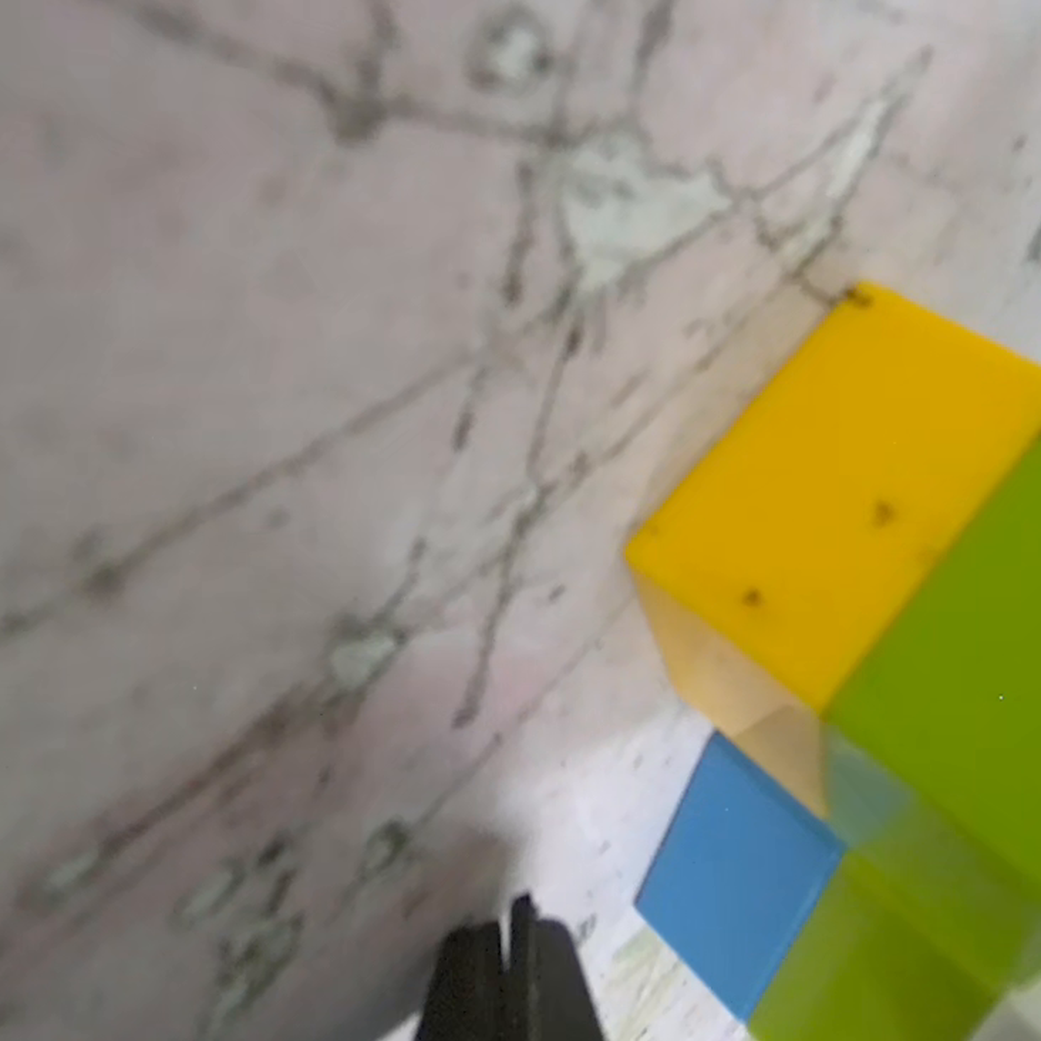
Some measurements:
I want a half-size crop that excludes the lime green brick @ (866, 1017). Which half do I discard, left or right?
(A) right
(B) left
A
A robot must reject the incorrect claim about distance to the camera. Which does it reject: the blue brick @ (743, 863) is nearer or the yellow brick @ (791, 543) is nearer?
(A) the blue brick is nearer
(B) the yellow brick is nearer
A
